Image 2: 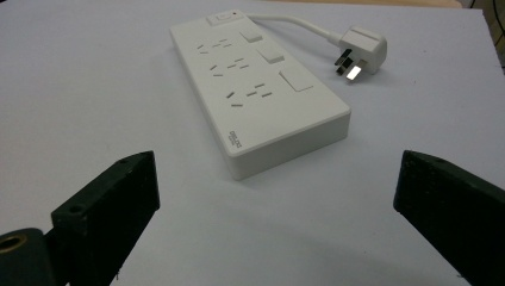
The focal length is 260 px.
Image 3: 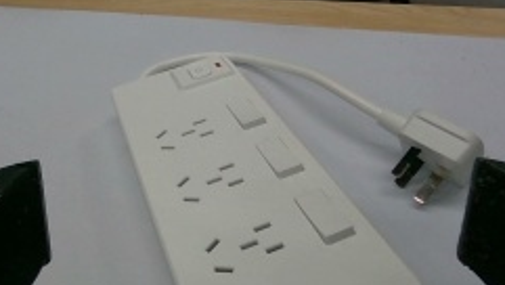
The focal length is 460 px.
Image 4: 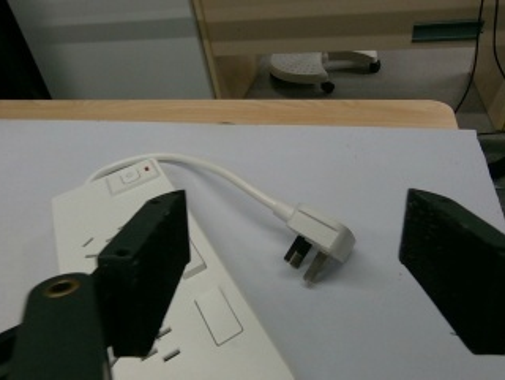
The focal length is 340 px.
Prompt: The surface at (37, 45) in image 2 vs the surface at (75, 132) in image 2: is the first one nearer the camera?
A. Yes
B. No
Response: B

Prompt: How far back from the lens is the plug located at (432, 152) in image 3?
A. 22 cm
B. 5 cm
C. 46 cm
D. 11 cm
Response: A

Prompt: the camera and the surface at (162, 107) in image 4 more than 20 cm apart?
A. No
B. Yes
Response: B

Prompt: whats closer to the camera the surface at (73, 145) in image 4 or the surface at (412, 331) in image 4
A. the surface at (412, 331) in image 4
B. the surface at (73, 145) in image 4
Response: A

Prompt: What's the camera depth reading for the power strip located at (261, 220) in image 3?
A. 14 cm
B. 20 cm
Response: B

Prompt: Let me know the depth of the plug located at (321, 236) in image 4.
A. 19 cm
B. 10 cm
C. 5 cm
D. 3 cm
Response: A

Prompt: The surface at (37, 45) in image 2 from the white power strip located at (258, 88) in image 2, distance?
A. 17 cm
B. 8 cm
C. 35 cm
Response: C

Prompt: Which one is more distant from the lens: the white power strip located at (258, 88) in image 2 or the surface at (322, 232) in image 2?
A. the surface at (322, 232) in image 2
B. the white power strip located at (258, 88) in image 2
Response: B

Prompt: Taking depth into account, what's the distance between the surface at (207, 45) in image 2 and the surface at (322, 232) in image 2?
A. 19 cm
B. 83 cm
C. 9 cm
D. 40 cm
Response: A

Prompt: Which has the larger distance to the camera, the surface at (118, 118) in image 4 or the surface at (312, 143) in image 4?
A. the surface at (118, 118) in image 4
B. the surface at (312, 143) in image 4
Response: A

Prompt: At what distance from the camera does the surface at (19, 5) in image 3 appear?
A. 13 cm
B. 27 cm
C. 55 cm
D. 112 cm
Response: C

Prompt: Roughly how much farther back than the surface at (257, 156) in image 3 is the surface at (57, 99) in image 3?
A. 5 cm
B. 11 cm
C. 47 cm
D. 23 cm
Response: B

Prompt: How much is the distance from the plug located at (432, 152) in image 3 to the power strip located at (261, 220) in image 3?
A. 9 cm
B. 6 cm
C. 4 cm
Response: A

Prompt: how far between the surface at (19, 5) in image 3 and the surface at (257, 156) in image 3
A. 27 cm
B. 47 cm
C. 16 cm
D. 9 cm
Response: B

